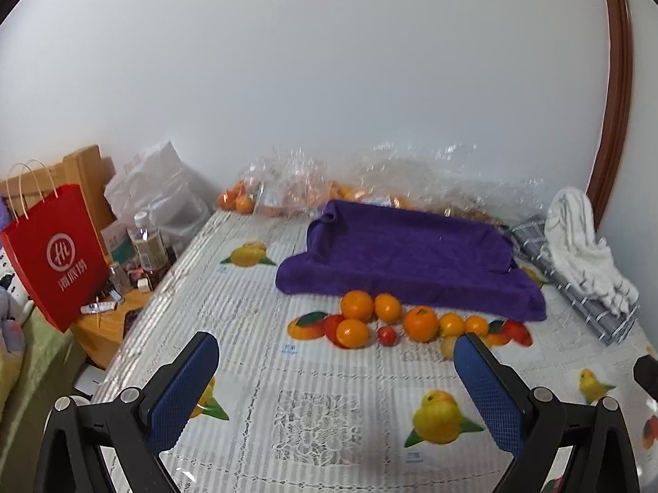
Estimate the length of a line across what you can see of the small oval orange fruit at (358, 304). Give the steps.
True size ≈ 4.0 cm
Edge pixels: (340, 301), (373, 307)
Size in pixels = √((373 − 340)² + (307 − 301)²) = 34 px
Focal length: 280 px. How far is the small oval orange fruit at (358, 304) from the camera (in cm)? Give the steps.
Distance = focal length × true size ÷ size in pixels = 280 × 4.0 ÷ 34 = 32.9 cm
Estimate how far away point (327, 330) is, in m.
0.316
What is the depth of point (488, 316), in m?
0.345
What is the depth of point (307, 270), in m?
0.351
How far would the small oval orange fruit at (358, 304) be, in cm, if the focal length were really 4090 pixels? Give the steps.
Distance = focal length × true size ÷ size in pixels = 4090 × 4.0 ÷ 34 = 481.2 cm
